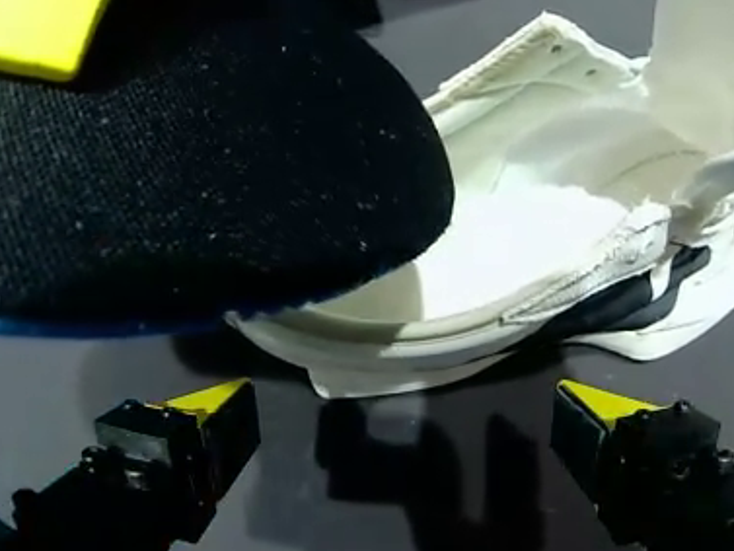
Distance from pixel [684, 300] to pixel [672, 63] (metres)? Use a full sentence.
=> Between pixel [672, 63] and pixel [684, 300], the distance is 0.094m.
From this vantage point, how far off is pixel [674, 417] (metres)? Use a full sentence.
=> As far as I can tell, pixel [674, 417] is 0.062m from the camera.
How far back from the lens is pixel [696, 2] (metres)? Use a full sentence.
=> From where the picture was taken, pixel [696, 2] is about 0.061m away.
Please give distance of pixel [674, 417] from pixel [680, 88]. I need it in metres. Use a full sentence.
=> The Euclidean distance from pixel [674, 417] to pixel [680, 88] measures 0.100m.
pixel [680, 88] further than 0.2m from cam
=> No.
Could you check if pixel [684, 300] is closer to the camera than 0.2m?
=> Yes.
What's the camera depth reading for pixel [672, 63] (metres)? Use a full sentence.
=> The distance between the lens and pixel [672, 63] is 0.085m.
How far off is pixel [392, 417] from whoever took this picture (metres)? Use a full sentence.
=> The estimated depth of pixel [392, 417] from the camera is 0.182m.
